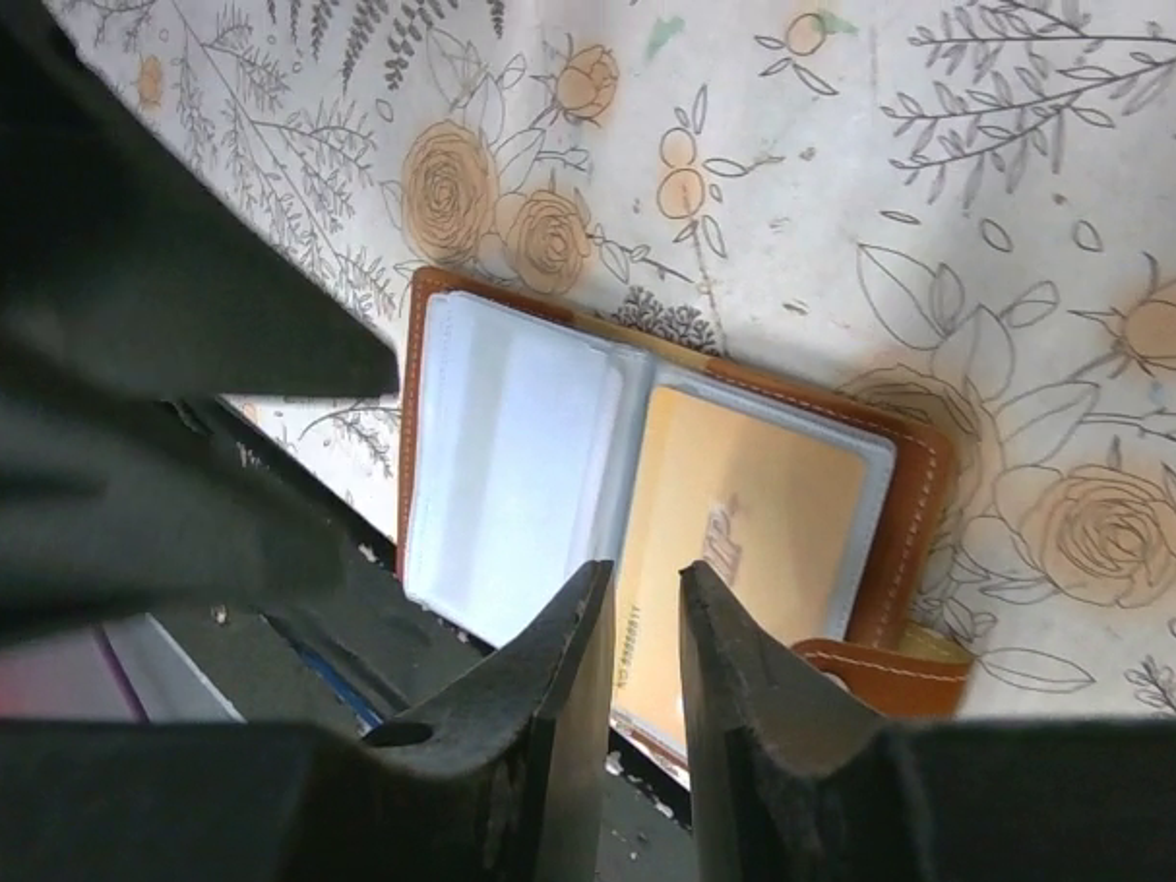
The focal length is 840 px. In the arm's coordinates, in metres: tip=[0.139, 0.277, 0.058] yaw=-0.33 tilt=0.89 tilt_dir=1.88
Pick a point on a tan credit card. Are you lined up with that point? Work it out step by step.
Tan credit card: pixel (746, 485)
Spot straight below the gripper: (763, 526)
Offset right in the picture ~ -0.004 m
Offset up in the picture ~ 0.009 m
Picture right, in the arm's axes = (cos(yaw), sin(yaw)) = (cos(-0.33), sin(-0.33)) = (0.946, -0.324)
Picture up, in the arm's axes = (-sin(yaw), cos(yaw)) = (0.324, 0.946)
Move = offset right * picture right + offset up * picture up = -0.004 * (0.946, -0.324) + 0.009 * (0.324, 0.946) = (-0.001, 0.010) m
Target = tip + move = (0.139, 0.277) + (-0.001, 0.010) = (0.138, 0.287) m
Distance to move = sqrt((-0.001)**2 + 0.010**2) = 0.010 m
Lined up (within 0.02 m)? 0.010 < 0.02, so yes
